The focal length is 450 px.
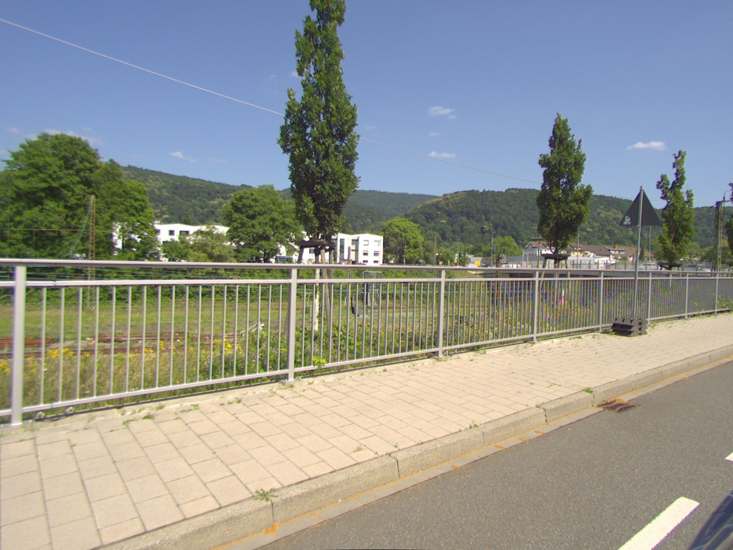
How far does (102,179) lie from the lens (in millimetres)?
72713

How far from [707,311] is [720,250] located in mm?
37145

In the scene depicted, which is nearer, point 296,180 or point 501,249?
point 296,180

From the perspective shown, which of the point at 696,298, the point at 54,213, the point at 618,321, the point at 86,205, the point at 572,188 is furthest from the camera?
the point at 86,205

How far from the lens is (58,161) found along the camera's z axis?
71.7 metres

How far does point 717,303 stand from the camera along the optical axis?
13872mm

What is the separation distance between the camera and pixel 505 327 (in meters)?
9.21

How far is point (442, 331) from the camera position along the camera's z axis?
7943mm

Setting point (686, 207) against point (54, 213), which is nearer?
point (686, 207)

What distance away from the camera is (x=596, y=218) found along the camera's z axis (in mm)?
11500

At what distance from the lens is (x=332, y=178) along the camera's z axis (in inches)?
286

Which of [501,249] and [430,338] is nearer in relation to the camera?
[430,338]

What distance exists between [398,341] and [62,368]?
33.4 metres

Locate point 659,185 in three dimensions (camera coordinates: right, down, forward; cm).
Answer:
(1038, -304, 1581)

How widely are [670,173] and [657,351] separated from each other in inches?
446

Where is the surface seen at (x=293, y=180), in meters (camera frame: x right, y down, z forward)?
(-1.17, -1.47, 7.33)

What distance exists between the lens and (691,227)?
1562 cm

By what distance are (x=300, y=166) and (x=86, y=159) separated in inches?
3208

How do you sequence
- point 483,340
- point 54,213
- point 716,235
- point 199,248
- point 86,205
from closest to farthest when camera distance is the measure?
point 483,340
point 716,235
point 54,213
point 86,205
point 199,248

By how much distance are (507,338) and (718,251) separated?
47.4 meters

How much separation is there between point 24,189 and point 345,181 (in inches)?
3087

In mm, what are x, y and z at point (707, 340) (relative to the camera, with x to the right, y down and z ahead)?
(6598, 1218, 8649)

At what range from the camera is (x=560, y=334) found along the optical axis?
29.7 feet
